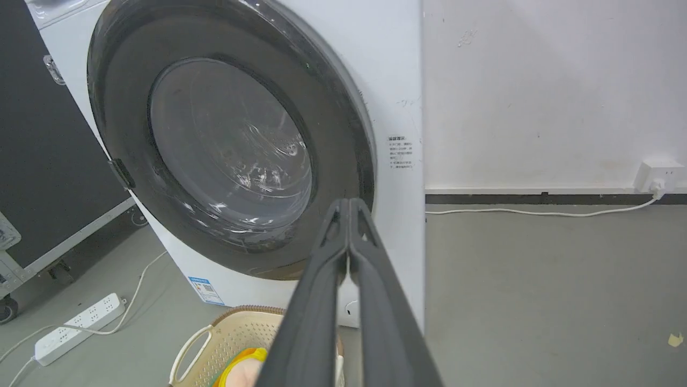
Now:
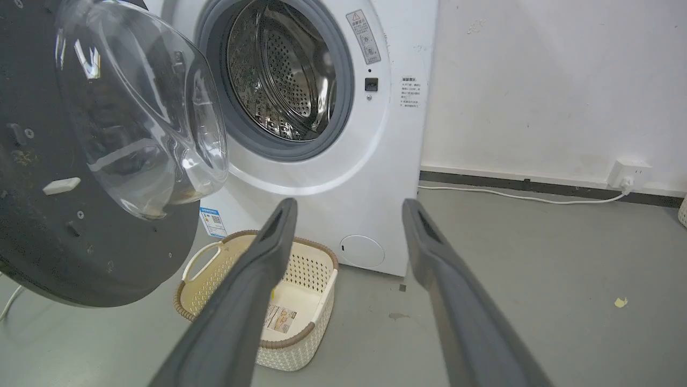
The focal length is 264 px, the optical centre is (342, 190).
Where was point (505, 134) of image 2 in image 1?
[514, 148]
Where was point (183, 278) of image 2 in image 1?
[171, 380]
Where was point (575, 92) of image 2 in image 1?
[587, 95]
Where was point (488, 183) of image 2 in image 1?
[501, 201]
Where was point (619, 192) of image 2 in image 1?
[650, 196]
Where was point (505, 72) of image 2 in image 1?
[506, 83]
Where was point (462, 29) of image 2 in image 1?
[451, 43]
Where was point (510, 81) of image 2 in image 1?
[512, 92]
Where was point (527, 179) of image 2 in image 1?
[545, 192]
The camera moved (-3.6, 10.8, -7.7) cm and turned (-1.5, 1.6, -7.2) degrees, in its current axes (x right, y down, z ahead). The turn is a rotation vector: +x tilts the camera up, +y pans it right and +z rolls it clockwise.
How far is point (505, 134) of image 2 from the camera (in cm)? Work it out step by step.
Match in image 1: (514, 148)
Lens distortion: small
With the camera's turn undone = (514, 148) rotated by (1.5, -1.6, 7.2) degrees = (509, 163)
Shift in y = 163 - 134 = 29 px
Pixels from centre = 163 - 190 = -27 px
Depth = (focal length * move down - pixels from centre * move ahead) / shift = (264 * 10.8 - (-27) * (-7.7)) / 29 = (2851.2 - 207.9) / 29 = 2643.3 / 29 = 91.1 cm
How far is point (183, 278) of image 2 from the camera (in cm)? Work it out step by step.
Match in image 1: (171, 380)
Lens distortion: too large to triangulate
Estimated depth ~ 52.4 cm
